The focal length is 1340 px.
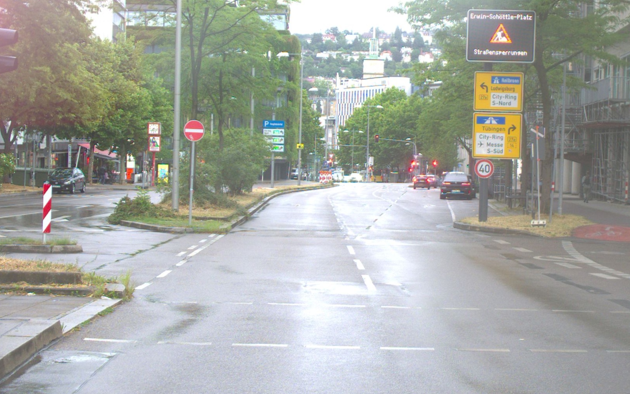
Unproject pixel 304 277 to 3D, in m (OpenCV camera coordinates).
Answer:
(-0.17, 1.25, 20.90)

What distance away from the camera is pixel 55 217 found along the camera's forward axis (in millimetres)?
27383

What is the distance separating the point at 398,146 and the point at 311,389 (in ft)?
106

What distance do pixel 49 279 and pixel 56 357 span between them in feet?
18.5

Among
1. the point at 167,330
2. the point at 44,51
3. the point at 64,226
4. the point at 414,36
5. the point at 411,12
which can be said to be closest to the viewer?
the point at 167,330

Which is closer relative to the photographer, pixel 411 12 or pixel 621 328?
pixel 621 328

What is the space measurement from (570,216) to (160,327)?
106 feet

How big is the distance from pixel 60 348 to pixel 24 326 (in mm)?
463

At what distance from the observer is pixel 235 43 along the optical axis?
185ft

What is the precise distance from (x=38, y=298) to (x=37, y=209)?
11953 mm

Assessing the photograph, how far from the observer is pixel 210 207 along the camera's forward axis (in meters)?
45.8

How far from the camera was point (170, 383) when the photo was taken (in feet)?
33.6

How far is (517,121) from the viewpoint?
41.6m

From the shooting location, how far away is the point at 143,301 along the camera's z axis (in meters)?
16.5

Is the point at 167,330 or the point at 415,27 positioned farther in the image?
the point at 415,27

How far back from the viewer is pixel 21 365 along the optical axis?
10.6 metres

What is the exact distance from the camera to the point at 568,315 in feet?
51.0

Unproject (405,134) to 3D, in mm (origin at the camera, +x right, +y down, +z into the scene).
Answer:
(2831, -1942, 42083)

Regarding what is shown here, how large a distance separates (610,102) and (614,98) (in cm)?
39

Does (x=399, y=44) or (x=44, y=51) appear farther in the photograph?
(x=44, y=51)

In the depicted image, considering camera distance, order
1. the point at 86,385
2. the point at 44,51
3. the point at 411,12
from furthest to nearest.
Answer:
1. the point at 44,51
2. the point at 411,12
3. the point at 86,385

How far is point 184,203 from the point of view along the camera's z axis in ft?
157

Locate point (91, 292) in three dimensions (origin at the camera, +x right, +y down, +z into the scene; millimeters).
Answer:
(-2758, 1173, 16609)
